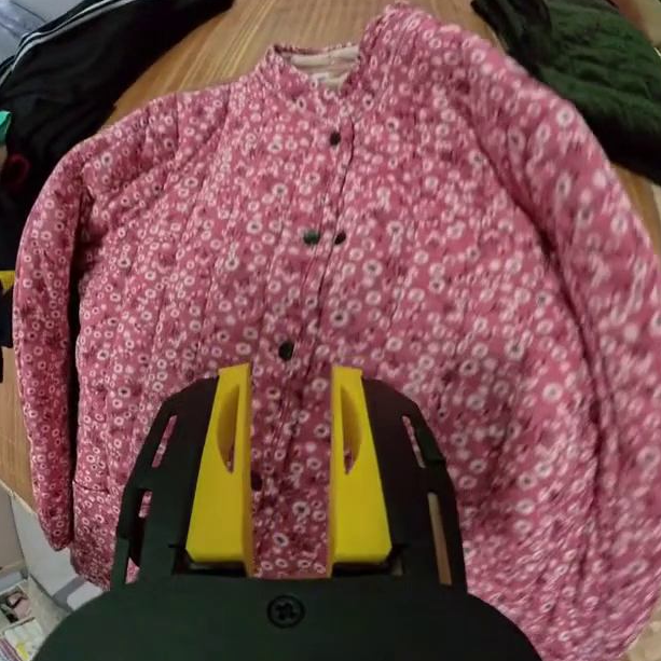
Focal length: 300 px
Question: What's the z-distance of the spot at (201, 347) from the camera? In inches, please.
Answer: 11.8 inches

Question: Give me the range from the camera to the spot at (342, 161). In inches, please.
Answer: 12.3 inches

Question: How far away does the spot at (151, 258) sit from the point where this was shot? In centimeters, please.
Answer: 32.9 centimeters

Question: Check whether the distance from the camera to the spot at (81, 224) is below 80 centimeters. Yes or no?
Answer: yes

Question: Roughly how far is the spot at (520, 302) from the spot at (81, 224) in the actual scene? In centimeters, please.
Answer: 51.9 centimeters

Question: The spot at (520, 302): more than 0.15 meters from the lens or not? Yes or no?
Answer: yes

